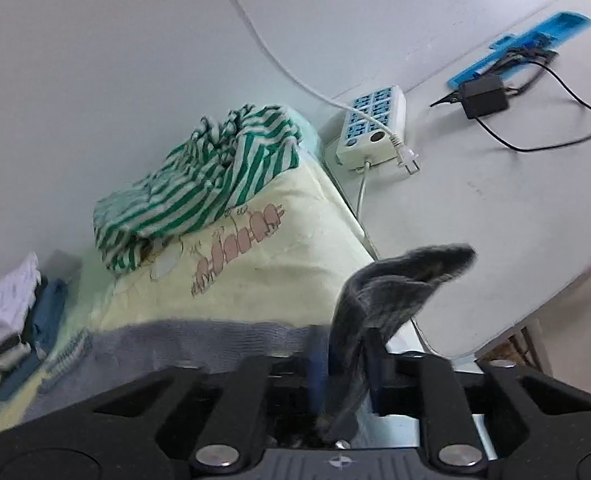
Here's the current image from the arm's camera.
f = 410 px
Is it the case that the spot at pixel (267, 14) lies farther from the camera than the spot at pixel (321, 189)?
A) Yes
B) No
A
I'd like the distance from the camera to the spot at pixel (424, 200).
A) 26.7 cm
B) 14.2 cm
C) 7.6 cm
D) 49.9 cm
D
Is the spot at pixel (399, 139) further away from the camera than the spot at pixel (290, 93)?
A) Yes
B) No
B
